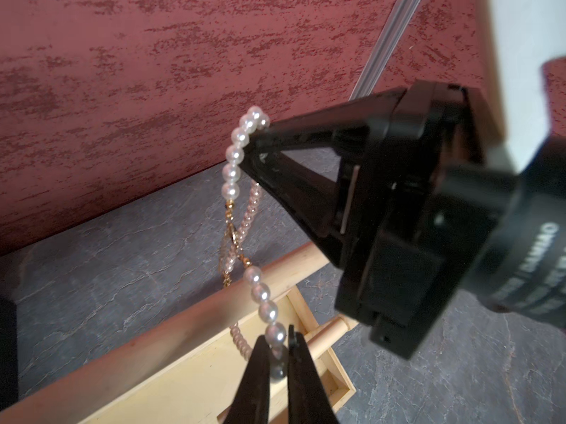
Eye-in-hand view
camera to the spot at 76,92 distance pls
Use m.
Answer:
0.253 metres
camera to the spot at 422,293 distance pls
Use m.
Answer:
0.062 metres
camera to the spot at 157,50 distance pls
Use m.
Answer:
0.274 metres
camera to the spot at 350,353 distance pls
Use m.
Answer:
0.365 metres
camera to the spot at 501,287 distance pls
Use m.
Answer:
0.074 metres
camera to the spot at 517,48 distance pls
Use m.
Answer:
0.054 metres
